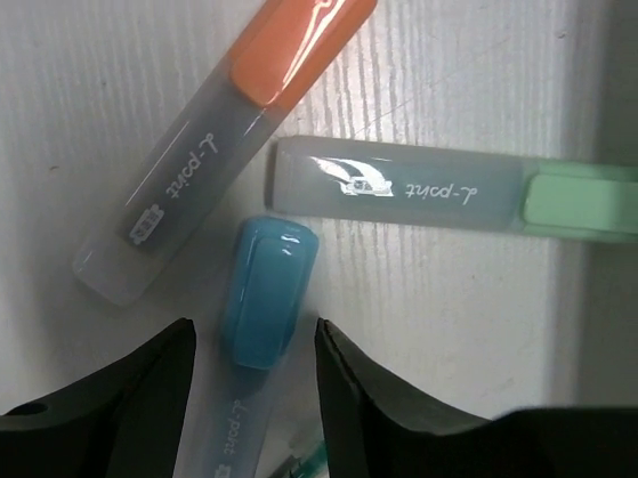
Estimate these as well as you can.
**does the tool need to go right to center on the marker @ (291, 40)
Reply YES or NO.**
YES

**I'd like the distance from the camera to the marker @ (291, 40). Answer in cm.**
approximately 11.6 cm

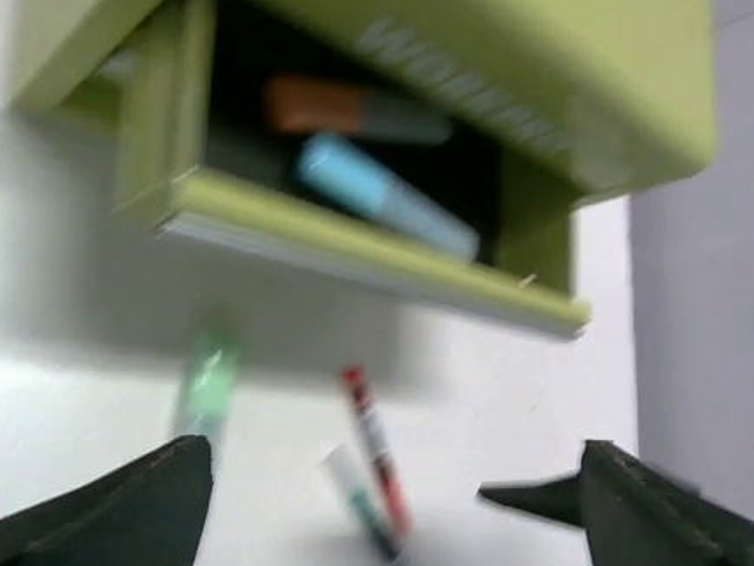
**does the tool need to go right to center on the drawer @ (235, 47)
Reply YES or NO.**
NO

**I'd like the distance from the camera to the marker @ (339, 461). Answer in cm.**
approximately 41.9 cm

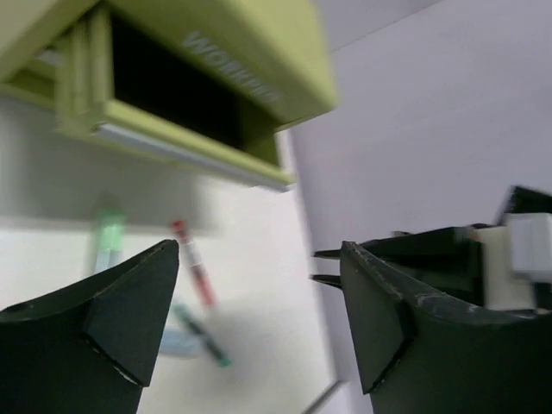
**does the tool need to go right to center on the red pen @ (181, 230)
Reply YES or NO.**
NO

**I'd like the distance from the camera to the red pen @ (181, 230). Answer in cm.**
approximately 41.3 cm

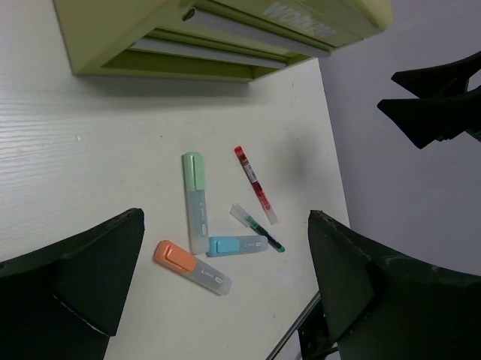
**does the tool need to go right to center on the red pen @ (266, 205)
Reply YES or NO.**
YES

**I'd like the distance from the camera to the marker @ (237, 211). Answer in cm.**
approximately 41.1 cm

